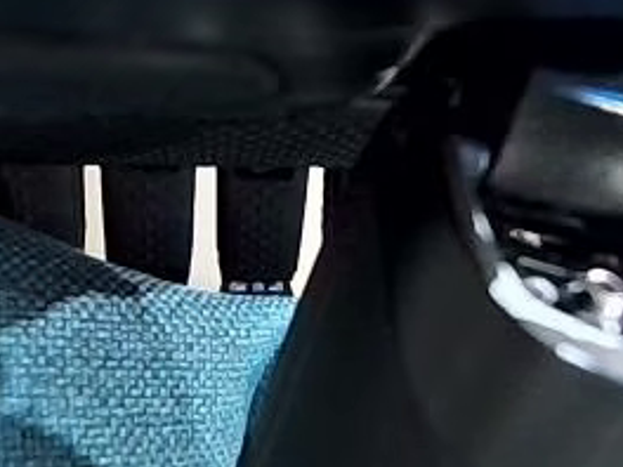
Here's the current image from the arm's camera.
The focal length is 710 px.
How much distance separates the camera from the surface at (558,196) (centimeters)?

approx. 6.6 centimeters

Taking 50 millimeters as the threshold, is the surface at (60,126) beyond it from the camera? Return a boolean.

true

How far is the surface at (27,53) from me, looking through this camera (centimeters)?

approx. 5.9 centimeters

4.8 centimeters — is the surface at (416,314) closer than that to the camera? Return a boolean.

false

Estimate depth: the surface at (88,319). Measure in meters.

approx. 0.087 meters

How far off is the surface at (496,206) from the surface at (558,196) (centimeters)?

approx. 0.5 centimeters

